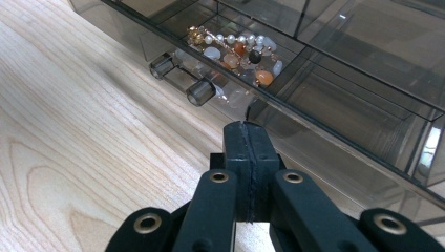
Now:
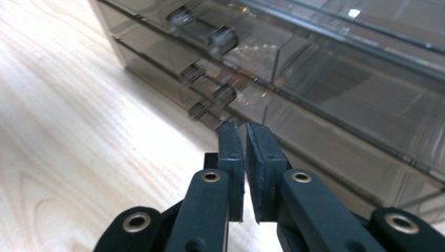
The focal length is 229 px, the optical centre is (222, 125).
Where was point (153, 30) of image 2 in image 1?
out of view
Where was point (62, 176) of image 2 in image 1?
[57, 143]
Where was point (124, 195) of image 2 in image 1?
[124, 163]
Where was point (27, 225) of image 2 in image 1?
[19, 191]
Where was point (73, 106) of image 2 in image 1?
[68, 73]
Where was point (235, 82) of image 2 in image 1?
moved
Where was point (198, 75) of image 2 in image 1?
moved
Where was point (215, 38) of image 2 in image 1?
moved
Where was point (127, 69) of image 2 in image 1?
[126, 38]
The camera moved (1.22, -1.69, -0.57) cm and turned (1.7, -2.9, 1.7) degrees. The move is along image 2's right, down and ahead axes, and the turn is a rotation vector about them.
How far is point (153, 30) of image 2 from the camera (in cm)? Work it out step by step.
Same point in image 1: out of view, so can't triangulate
Depth by eye ≈ 13.5 cm
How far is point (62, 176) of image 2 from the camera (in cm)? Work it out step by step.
Same point in image 1: (57, 143)
Lens distortion: small
Without the rotation = (57, 143) rotated by (-1.7, 2.9, -1.7) degrees = (74, 154)
Disparity in y = 154 − 176 = -22 px
Pixels from centre = 154 − 125 = 29 px
Depth = (focal length × move down − pixels from centre × move ahead) ÷ disparity = (229 × (-1.69) − 29 × (-0.57)) ÷ (-22) = (-387.01 − (-16.53)) ÷ (-22) = -370.48 ÷ (-22) = 16.8 cm
